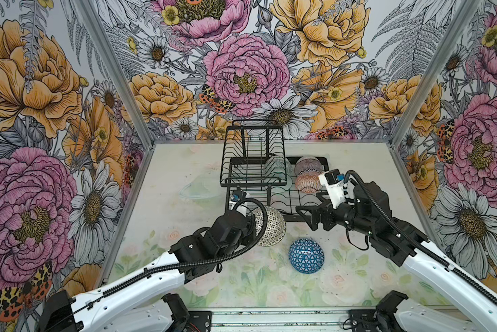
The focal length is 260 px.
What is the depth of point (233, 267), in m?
0.87
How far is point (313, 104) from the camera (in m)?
1.12
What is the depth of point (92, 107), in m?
0.86
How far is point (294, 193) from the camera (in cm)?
103.5
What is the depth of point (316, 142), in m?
1.29
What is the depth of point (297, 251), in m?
0.88
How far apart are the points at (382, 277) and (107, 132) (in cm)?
108.0
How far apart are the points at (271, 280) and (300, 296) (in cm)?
9.9
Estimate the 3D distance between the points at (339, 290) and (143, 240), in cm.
69.3
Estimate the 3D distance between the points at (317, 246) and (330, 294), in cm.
14.6
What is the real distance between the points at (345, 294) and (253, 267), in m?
0.30
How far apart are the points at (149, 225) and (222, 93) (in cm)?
59.2
